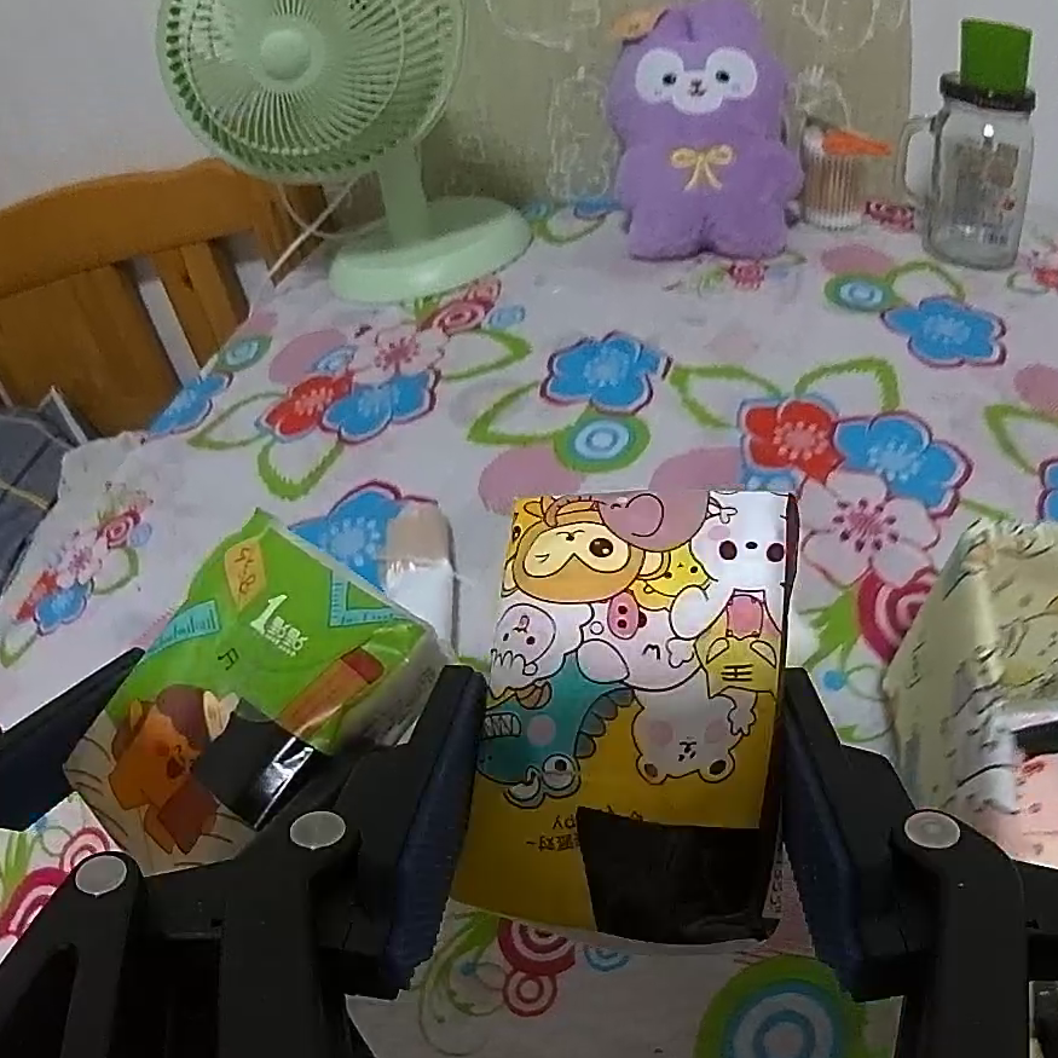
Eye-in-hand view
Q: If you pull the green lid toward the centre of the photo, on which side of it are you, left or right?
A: left
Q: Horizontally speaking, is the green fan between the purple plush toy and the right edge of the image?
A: no
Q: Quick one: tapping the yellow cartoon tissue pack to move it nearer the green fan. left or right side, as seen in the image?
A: right
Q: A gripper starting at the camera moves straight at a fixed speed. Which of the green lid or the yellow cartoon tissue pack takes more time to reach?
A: the green lid
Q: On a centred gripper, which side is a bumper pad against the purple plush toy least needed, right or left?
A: left
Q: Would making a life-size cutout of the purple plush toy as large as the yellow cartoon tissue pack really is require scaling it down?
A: yes
